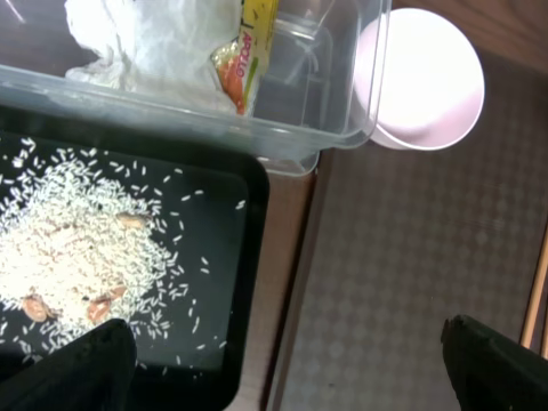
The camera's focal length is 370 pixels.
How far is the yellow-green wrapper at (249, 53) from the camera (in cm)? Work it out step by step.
True size ≈ 3.3 cm
Opposite edges: (227, 45), (269, 61)
Apparent size = sqrt((269 - 227)^2 + (61 - 45)^2) = 45 px
Distance from the camera = focal length * true size / apparent size = 370 * 3.3 / 45 = 27.1 cm
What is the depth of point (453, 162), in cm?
35.8
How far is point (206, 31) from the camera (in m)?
0.257
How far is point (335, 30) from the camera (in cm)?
31.7
